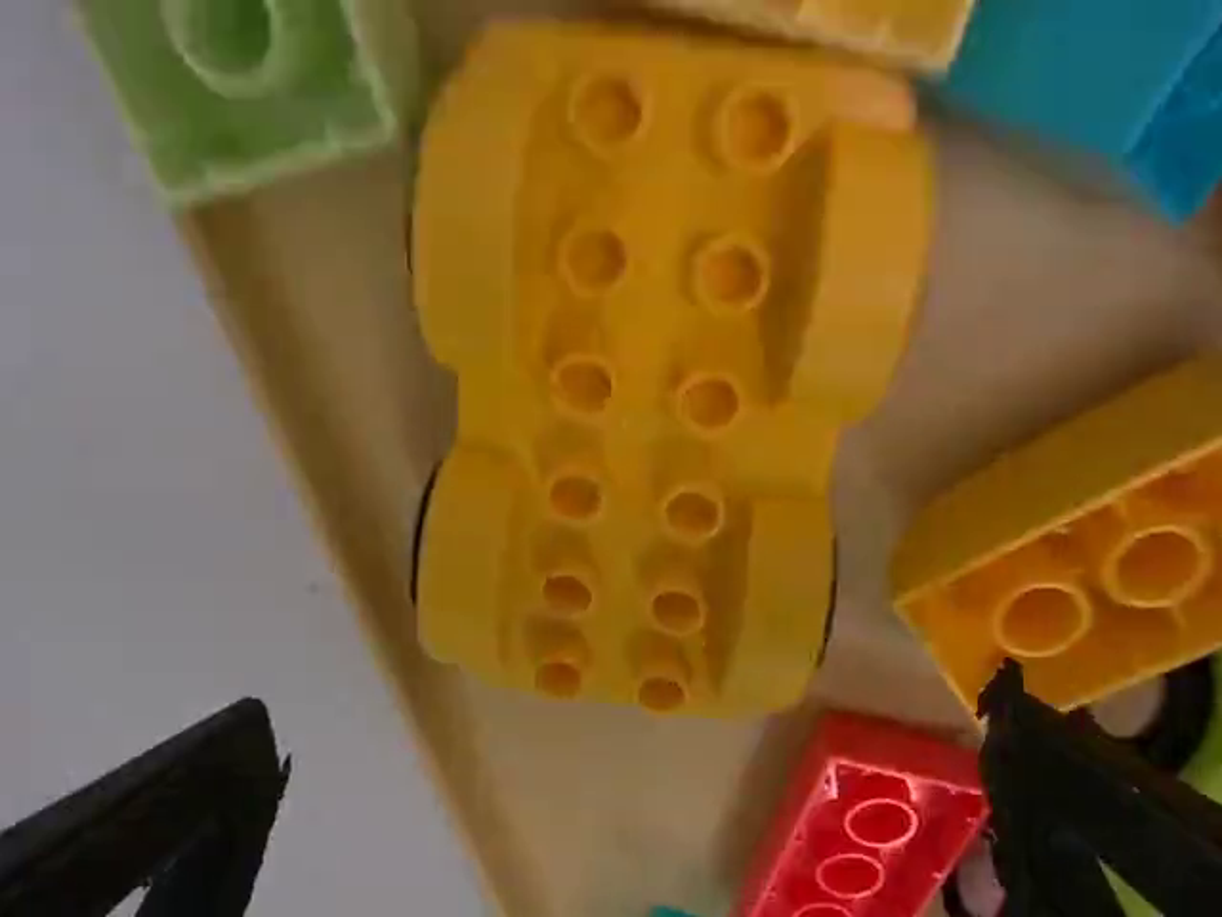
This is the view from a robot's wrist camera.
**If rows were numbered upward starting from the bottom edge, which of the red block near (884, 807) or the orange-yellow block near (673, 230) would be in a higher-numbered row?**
the orange-yellow block

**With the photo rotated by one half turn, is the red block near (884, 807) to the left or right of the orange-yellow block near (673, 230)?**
left

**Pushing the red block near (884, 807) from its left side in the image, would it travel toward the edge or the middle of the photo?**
the edge

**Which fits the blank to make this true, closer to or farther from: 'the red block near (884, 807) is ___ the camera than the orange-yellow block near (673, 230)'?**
farther from

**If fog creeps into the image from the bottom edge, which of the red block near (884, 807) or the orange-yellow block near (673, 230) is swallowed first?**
the red block

